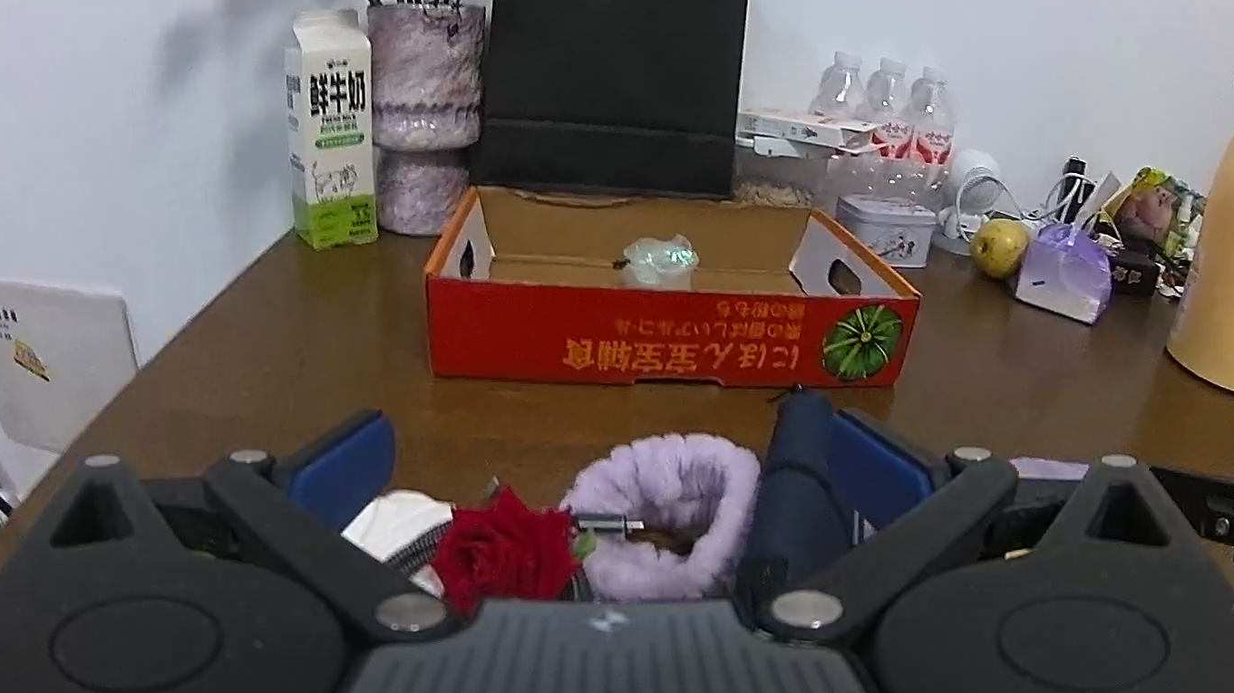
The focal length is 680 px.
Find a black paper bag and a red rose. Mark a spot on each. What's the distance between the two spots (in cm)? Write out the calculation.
Black paper bag: pixel (617, 35), depth ≈ 64.7 cm
Red rose: pixel (501, 550), depth ≈ 22.4 cm
Difference in the image plane ≈ 32.2 cm
Depth difference = 64.7 - 22.4 = 42.3 cm
Distance = √(difference in the image plane² + depth difference²) = √(32.2² + 42.3²) = 53.2 cm
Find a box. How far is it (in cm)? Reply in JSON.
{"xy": [526, 296], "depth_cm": 40.9}
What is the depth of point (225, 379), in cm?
39.5
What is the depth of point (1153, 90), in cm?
80.1
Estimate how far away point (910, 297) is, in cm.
42.8
